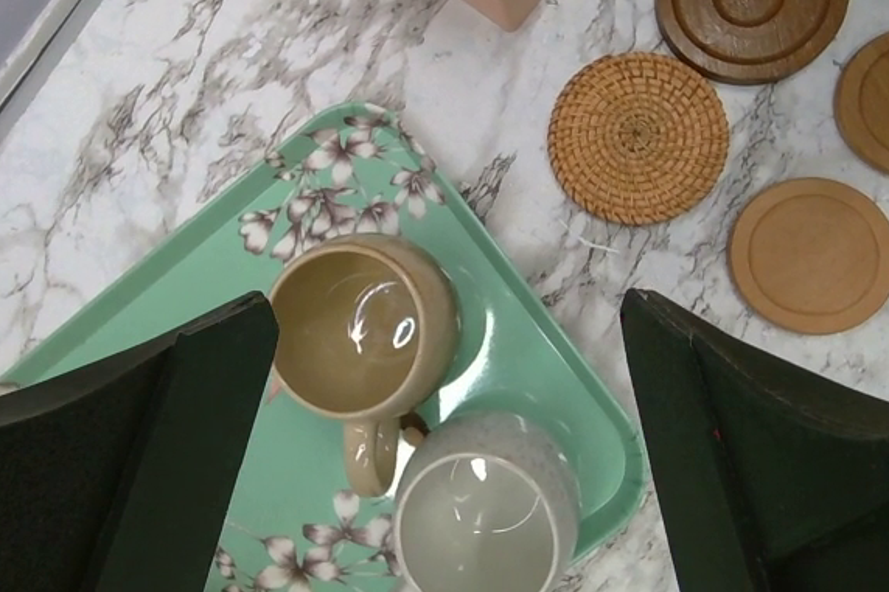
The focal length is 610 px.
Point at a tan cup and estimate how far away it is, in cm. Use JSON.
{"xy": [366, 305], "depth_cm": 37.5}
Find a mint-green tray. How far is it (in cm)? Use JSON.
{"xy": [300, 535], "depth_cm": 37.8}
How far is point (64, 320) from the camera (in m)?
0.430
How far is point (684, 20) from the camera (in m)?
0.366
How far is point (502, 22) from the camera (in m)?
0.385
